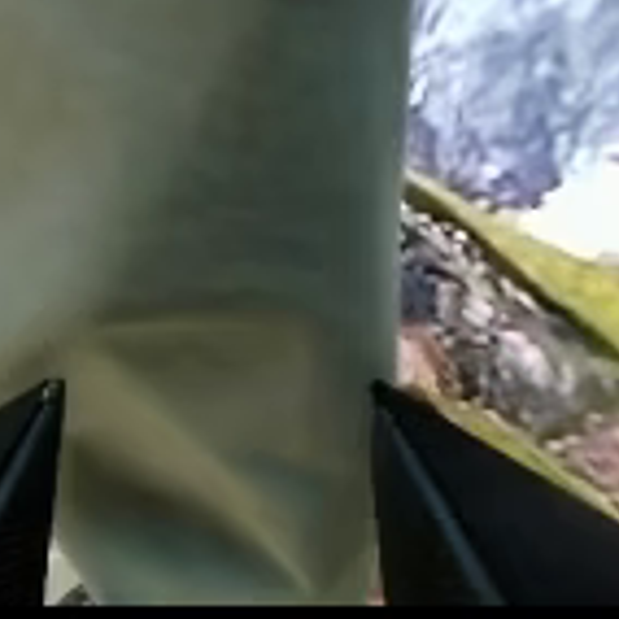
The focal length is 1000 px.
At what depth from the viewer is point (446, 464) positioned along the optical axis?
0.439 feet

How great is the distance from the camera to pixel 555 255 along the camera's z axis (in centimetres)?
20.7

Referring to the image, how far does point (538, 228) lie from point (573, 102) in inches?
1.03

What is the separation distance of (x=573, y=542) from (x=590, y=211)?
101mm

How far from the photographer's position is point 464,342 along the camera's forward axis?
0.751 feet

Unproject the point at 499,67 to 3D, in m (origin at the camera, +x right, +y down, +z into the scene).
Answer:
(0.037, -0.048, 0.202)

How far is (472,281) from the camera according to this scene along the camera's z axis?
22.1 centimetres

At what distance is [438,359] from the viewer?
235mm

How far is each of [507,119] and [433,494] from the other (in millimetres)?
97

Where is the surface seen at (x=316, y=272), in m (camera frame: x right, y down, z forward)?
(0.001, -0.008, 0.216)

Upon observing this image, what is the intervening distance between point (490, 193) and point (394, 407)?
7.4 cm

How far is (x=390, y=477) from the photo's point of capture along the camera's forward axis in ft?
0.498

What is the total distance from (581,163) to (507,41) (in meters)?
0.028

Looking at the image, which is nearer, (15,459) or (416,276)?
(15,459)

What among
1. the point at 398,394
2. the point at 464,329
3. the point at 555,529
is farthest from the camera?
the point at 464,329

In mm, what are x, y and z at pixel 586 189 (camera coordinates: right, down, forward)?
(53, -23, 199)

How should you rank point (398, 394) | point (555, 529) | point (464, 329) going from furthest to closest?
point (464, 329)
point (398, 394)
point (555, 529)

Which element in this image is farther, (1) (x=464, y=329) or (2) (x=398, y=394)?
(1) (x=464, y=329)

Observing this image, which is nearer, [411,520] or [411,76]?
[411,520]

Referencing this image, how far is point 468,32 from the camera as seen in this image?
0.203 m

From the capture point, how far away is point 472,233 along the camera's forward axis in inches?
8.52

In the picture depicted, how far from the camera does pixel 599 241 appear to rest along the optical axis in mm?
201
